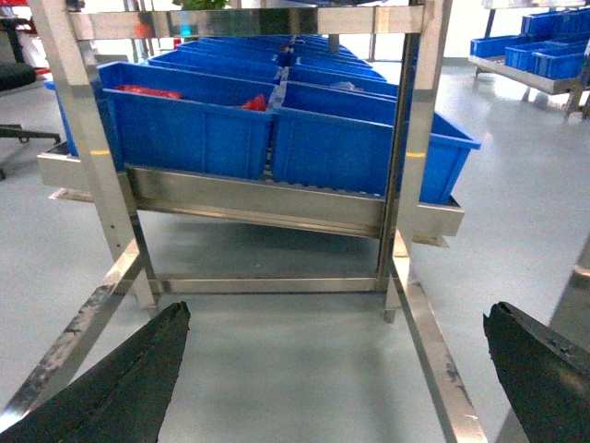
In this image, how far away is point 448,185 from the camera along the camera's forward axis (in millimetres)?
886

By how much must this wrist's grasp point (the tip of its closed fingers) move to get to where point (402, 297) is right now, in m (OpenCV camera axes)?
(0.182, 0.106, 0.594)

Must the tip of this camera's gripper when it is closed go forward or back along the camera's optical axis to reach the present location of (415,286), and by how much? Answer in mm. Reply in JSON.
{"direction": "forward", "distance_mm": 600}

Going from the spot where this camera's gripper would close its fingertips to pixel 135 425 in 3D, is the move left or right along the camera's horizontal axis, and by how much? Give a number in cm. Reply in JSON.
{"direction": "left", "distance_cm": 4.4}

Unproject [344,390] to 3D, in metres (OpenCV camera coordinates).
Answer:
(0.087, 0.326, 0.741)

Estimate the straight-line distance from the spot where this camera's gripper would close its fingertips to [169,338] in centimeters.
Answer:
4.3

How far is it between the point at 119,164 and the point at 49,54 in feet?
0.708

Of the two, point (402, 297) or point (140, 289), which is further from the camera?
point (140, 289)

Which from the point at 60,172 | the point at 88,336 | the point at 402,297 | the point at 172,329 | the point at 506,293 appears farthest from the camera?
the point at 506,293

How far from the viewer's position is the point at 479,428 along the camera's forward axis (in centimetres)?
45.4

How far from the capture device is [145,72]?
105.8 centimetres

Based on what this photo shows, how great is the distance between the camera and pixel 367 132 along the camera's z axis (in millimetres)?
829

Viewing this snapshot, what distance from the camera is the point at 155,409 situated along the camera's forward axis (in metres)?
0.085

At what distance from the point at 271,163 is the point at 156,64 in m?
0.621

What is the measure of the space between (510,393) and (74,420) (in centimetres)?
9.4

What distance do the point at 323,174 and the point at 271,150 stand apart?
0.138m

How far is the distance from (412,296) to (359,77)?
1.149 meters

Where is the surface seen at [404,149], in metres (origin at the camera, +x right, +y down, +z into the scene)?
(0.196, -0.150, 0.699)

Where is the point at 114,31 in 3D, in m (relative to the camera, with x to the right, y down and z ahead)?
(-0.279, -0.296, 0.550)

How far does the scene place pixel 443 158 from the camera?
849 millimetres

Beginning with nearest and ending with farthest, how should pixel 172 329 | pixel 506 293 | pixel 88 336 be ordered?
pixel 172 329, pixel 88 336, pixel 506 293

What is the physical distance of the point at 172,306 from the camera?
98mm

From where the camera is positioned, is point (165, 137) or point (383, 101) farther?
point (383, 101)

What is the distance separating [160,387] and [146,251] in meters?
0.801

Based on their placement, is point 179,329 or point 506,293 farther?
point 506,293

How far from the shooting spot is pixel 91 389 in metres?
0.070

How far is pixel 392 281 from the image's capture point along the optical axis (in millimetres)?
815
